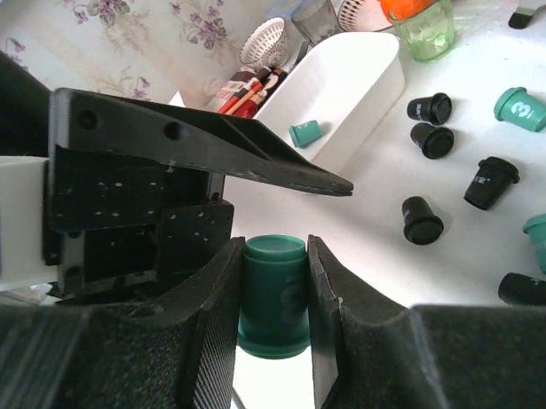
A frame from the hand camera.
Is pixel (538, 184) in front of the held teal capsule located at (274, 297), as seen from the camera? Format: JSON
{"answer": false}

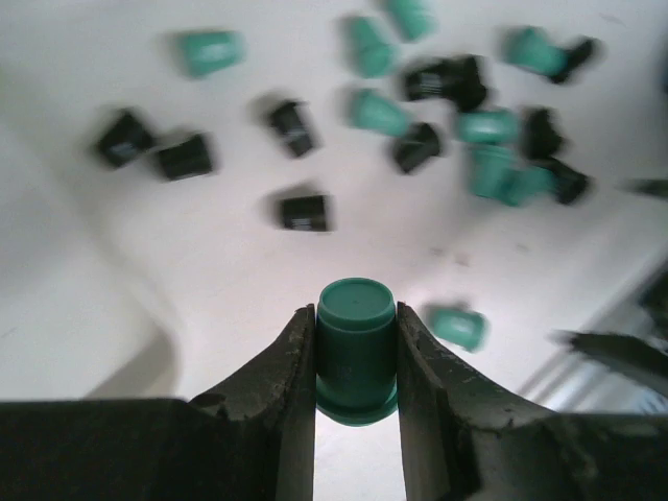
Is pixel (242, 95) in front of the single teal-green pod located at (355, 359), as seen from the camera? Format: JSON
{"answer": false}

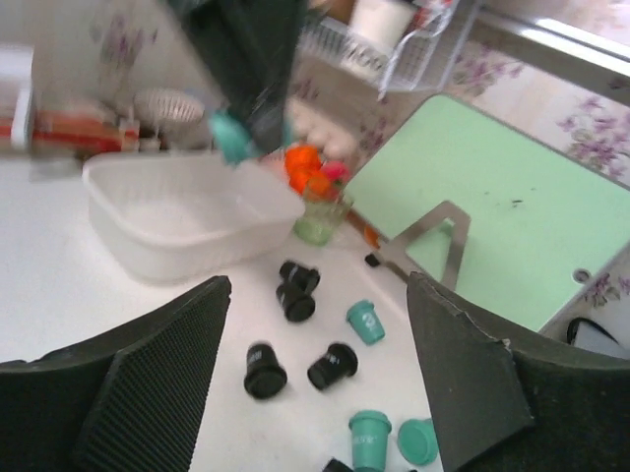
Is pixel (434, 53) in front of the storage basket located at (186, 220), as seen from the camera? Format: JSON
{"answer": false}

